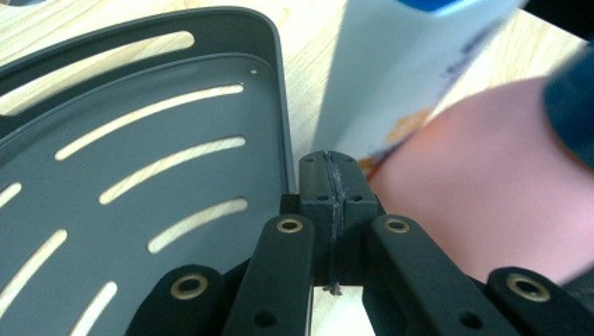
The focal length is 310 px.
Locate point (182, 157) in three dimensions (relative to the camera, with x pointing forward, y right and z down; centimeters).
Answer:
(17.9, -6.8, -0.6)

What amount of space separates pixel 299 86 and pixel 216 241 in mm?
114

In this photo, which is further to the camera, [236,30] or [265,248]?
[236,30]

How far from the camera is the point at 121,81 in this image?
7.60 inches

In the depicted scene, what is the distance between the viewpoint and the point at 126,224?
0.162m

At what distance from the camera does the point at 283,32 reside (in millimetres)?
225

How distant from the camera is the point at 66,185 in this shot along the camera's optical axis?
0.552ft

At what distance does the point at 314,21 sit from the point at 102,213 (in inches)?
7.62

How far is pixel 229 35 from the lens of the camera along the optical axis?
0.625 ft

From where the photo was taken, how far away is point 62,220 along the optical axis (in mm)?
161

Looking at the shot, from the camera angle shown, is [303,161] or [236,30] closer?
[303,161]

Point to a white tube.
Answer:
[391,77]

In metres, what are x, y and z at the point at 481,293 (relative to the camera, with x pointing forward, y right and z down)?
(0.053, 0.032, 0.022)

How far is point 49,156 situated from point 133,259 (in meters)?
0.082

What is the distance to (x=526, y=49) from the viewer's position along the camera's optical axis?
0.237m

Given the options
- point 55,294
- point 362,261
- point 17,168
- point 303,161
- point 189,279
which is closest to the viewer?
point 189,279

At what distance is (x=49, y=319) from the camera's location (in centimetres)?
14.2

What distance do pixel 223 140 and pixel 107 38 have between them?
3.28 inches
